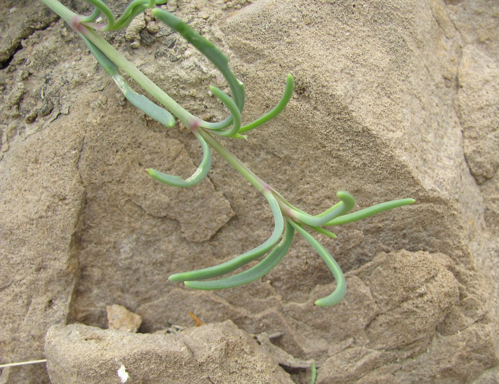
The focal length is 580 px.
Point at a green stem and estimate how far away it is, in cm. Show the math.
Position in the image: (234, 161)
Edge pixels: (198, 128), (267, 190)
Size in the image = sqrt((267 - 198)^2 + (190 - 128)^2) = 93 px
Actual size ≈ 3.1 cm
Depth = focal length * actual size / size in the image = 580 * 3.1 / 93 = 19.3 cm
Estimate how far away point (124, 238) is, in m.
0.230
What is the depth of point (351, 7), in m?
0.221
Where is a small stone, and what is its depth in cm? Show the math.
Position in the image: (123, 319)
Edge pixels: (105, 309), (139, 326)
Size in the image = sqrt((139 - 105)^2 + (326 - 309)^2) = 38 px
Actual size ≈ 1.5 cm
Depth = focal length * actual size / size in the image = 580 * 1.5 / 38 = 22.9 cm
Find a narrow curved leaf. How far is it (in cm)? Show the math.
Position in the image: (241, 257)
Edge pixels: (170, 280), (283, 221)
Size in the image = sqrt((283 - 170)^2 + (280 - 221)^2) = 127 px
Actual size ≈ 3.8 cm
Depth = focal length * actual size / size in the image = 580 * 3.8 / 127 = 17.4 cm
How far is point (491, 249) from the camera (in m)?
0.238
